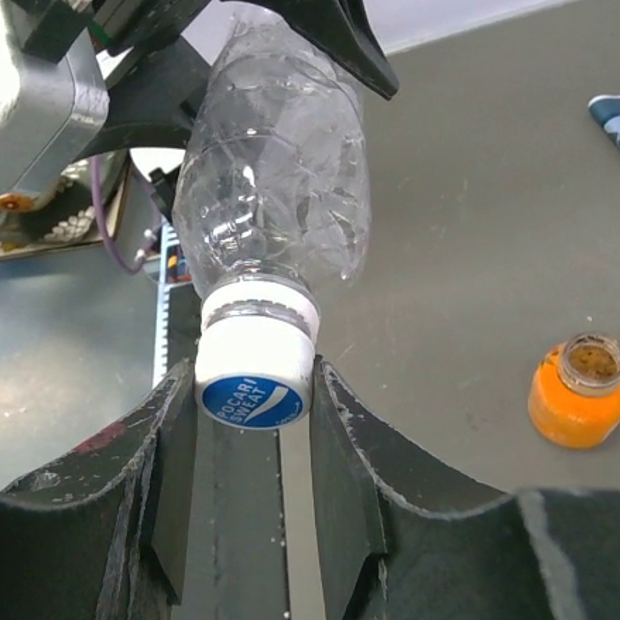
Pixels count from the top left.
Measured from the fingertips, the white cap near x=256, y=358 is 2.3 cm away.
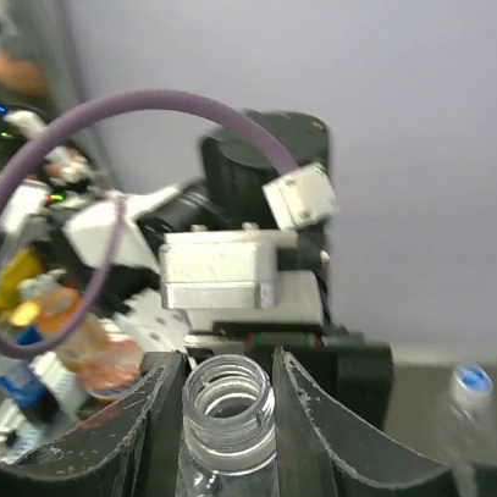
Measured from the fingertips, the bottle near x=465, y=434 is 42.9 cm away.
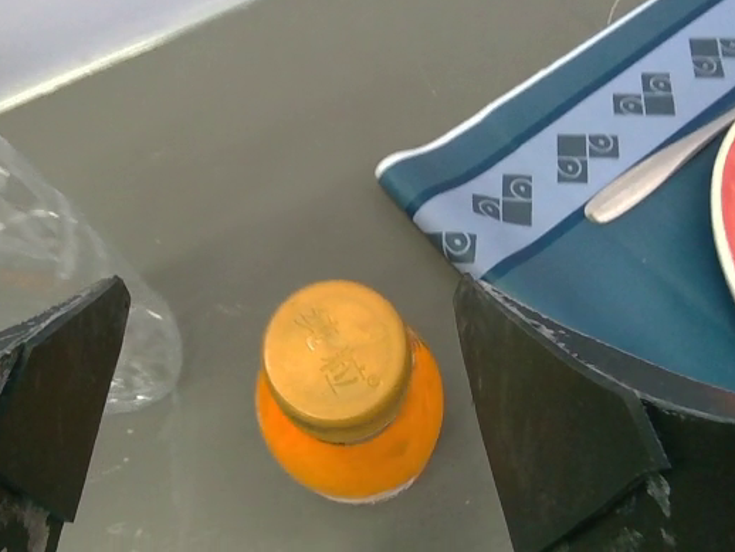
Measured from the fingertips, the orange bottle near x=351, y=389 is 3.0 cm away.
